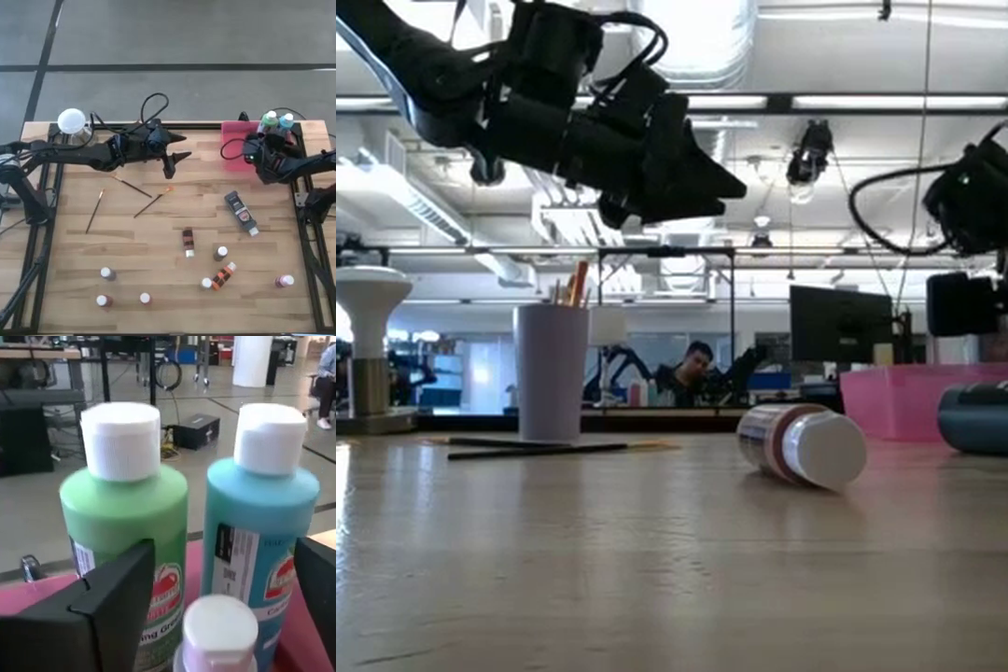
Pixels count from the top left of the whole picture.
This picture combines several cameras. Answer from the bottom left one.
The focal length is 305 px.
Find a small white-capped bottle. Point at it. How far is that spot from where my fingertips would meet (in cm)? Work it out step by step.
Where the fingertips would meet: at (233, 553), depth: about 10.9 cm
Small white-capped bottle: at (219, 630), depth: about 10.5 cm
Ahead = object depth - fingertip depth = 10.5 - 10.9 = -0.4 cm
Right of the fingertips: about -0.5 cm
Down from the fingertips: about 2.6 cm
Straight-line distance = sqrt(ahead^2 + right^2 + down^2) = sqrt((-0.4)^2 + (-0.5)^2 + 2.6^2) = 2.7 cm
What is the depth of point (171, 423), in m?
3.23
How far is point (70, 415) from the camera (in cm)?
255.7
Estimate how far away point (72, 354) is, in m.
2.18
